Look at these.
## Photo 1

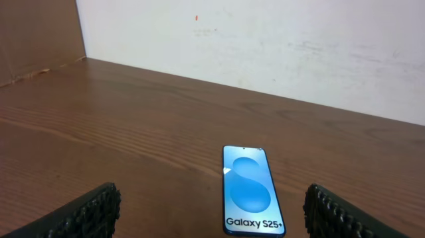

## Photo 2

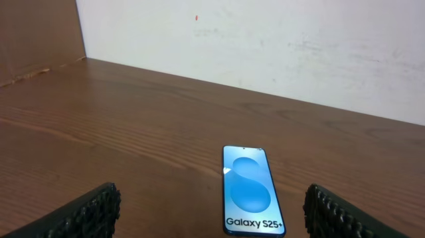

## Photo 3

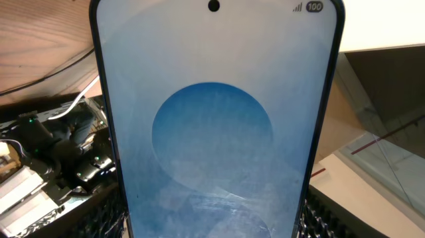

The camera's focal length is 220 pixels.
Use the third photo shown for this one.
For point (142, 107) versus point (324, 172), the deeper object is point (324, 172).
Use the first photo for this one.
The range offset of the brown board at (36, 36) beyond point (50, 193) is 25 centimeters.
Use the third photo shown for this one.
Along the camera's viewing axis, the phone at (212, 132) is 8 centimeters out.
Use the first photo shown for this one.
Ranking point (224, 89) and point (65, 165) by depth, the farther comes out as point (224, 89).
